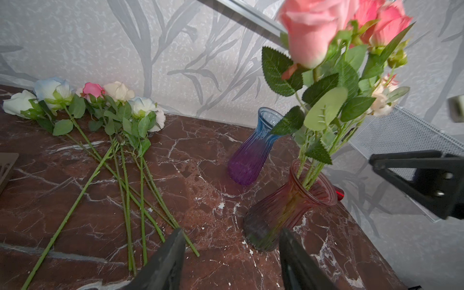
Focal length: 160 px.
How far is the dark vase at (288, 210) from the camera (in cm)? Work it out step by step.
Actual size ≈ 22.4 cm
Endpoints: (254, 247), (322, 174)
Apparent size = sqrt((322 - 254)^2 + (247 - 174)^2) = 100 px
Depth = focal length * actual size / apparent size = 160 * 22.4 / 100 = 35.8 cm
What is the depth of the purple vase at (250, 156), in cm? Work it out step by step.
Actual size ≈ 23.3 cm
Endpoints: (236, 182), (276, 111)
Apparent size = sqrt((276 - 236)^2 + (182 - 111)^2) = 81 px
Depth = focal length * actual size / apparent size = 160 * 23.3 / 81 = 46.0 cm
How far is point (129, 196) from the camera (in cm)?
35.4
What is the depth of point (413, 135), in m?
0.57
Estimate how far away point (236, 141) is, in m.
0.68
